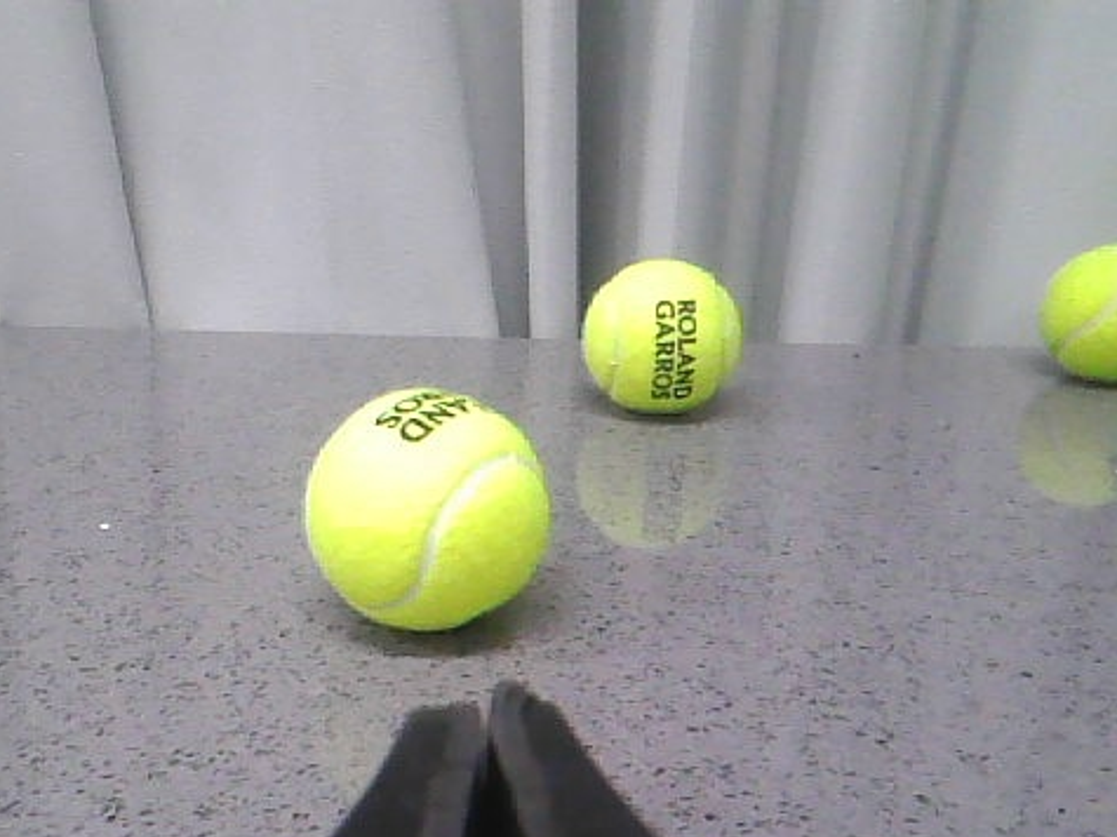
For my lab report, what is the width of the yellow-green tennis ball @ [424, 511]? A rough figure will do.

About 0.07m across.

